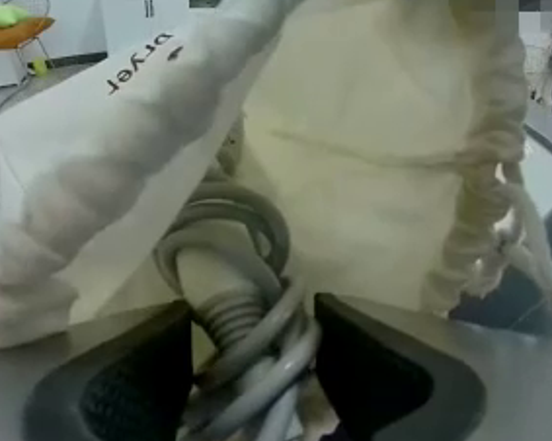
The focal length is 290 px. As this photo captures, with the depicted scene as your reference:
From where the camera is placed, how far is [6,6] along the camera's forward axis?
3.512 ft

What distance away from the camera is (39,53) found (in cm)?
172.2

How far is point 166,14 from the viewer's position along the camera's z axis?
1.66m

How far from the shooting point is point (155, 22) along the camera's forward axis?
5.473 ft
